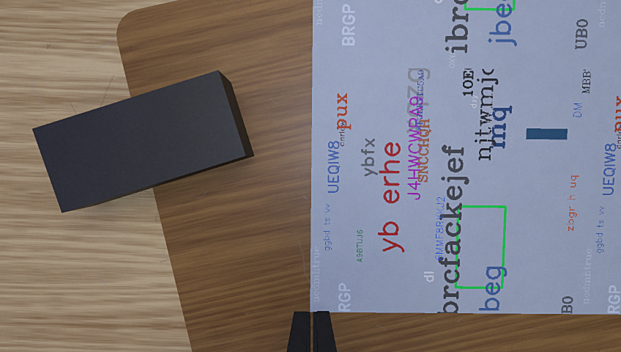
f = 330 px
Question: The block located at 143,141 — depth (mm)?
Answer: 119 mm

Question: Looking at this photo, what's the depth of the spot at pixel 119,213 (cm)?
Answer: 14.0 cm

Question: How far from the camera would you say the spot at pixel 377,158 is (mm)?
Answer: 138 mm

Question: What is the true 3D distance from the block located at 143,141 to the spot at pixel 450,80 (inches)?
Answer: 4.8 in

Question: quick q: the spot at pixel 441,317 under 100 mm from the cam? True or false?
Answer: False

